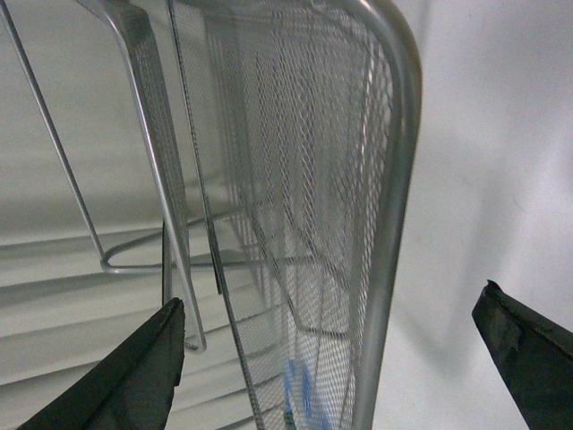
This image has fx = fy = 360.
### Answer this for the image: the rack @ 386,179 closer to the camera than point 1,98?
Yes

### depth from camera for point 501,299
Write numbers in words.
Nine centimetres

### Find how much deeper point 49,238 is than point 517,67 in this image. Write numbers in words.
Thirty-three centimetres

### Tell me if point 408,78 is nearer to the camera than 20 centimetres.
Yes

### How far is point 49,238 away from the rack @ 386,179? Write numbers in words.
Fifty-three centimetres

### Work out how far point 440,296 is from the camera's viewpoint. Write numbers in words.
Twenty-four centimetres

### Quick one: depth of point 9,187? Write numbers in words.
Forty-six centimetres

